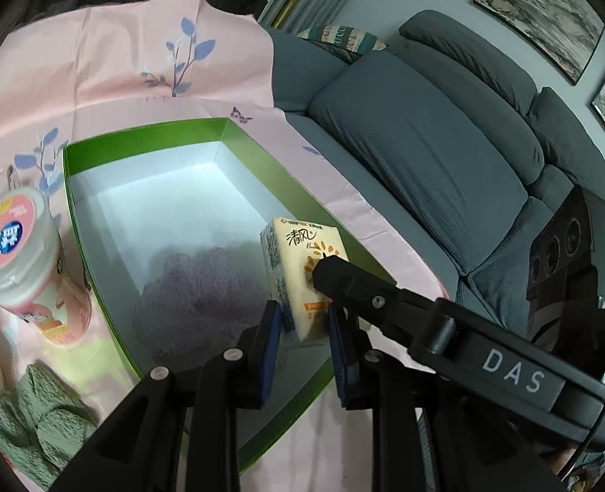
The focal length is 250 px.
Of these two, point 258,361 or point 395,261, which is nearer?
point 258,361

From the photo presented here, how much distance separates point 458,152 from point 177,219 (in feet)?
2.137

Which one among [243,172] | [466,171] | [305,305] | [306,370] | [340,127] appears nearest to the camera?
[305,305]

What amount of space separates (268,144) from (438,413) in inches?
18.08

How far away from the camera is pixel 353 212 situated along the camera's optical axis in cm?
42.5

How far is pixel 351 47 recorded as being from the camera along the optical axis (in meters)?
0.685

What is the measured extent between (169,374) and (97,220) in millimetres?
204

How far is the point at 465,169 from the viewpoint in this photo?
517 mm

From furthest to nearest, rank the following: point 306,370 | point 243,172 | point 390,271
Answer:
point 390,271
point 243,172
point 306,370

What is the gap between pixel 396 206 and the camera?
0.570 metres

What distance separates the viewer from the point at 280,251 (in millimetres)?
130

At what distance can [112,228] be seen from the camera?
184mm

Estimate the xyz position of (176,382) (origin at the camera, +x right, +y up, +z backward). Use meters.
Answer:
(-0.043, -0.046, -0.067)

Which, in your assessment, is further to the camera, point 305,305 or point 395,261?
point 395,261

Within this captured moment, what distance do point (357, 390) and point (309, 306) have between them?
0.187ft

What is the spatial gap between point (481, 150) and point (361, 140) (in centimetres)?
35.6

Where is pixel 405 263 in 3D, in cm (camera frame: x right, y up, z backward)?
(18.1, -3.0, -40.7)

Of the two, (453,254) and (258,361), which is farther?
(453,254)

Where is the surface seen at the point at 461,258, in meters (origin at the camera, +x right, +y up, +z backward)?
(0.420, -0.034, -0.555)

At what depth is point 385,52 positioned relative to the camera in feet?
1.966

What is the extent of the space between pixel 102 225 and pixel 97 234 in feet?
0.039

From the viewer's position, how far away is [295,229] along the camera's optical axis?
5.47 inches

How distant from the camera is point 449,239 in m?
0.545
